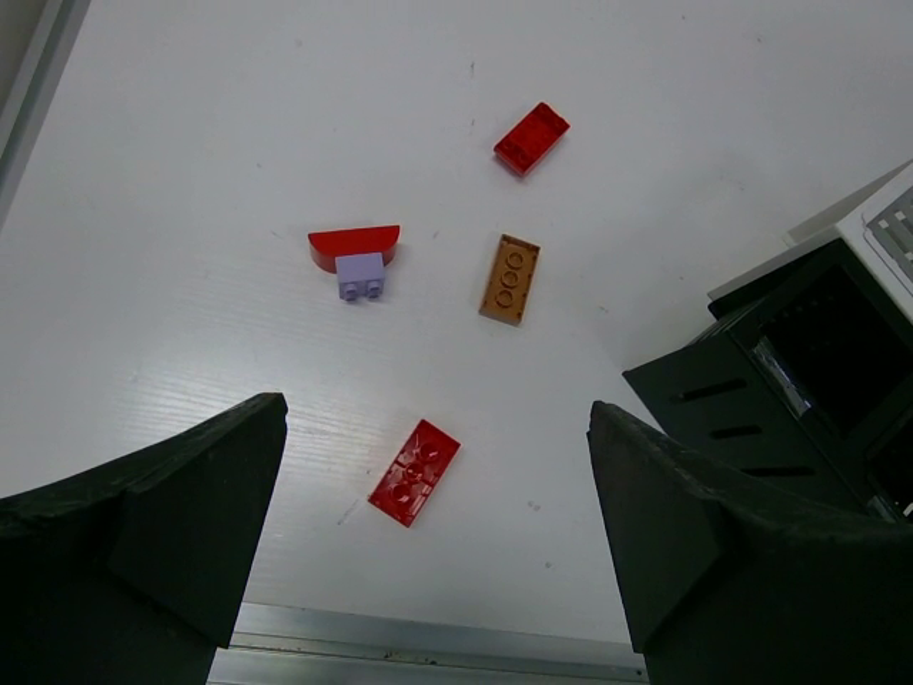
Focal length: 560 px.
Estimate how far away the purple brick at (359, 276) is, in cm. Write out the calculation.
Physical span ≈ 3.0 cm
Opposite edges: (338, 279), (384, 274)
Apparent span = √((384 - 338)² + (279 - 274)²) = 46 px
Depth = focal length · physical span / apparent span = 560 · 3.0 / 46 = 36.5 cm
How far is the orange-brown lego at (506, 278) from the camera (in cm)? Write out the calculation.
Physical span ≈ 3.0 cm
Opposite edges: (491, 274), (529, 285)
Apparent span = √((529 - 491)² + (285 - 274)²) = 40 px
Depth = focal length · physical span / apparent span = 560 · 3.0 / 40 = 42.0 cm
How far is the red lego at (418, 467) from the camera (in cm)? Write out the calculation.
Physical span ≈ 6.2 cm
Opposite edges: (388, 513), (442, 432)
Apparent span = √((442 - 388)² + (513 - 432)²) = 97 px
Depth = focal length · physical span / apparent span = 560 · 6.2 / 97 = 35.8 cm
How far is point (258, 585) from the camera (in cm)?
35.2
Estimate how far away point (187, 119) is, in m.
0.414
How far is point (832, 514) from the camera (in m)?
0.076
